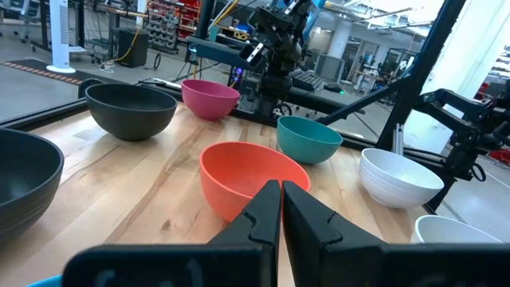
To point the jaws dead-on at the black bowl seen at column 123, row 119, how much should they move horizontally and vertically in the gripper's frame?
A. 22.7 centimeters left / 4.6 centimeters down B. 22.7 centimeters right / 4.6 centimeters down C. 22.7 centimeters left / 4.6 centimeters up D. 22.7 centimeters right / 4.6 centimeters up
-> A. 22.7 centimeters left / 4.6 centimeters down
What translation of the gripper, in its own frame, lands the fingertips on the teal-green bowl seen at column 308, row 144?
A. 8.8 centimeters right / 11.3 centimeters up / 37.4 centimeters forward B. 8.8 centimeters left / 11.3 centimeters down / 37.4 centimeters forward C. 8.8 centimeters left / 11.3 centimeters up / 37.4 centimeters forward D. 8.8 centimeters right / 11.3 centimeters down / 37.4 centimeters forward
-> D. 8.8 centimeters right / 11.3 centimeters down / 37.4 centimeters forward
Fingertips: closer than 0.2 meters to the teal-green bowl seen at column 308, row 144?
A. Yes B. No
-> B. No
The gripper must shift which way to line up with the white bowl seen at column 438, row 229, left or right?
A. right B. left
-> A. right
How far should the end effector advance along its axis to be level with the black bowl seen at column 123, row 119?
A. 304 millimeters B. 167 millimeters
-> A. 304 millimeters
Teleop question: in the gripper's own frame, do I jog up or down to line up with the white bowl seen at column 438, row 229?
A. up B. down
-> B. down
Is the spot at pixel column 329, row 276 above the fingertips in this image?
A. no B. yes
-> A. no
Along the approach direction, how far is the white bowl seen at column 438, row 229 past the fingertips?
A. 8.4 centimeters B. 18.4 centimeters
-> B. 18.4 centimeters
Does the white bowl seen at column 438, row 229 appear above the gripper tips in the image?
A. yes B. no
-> B. no
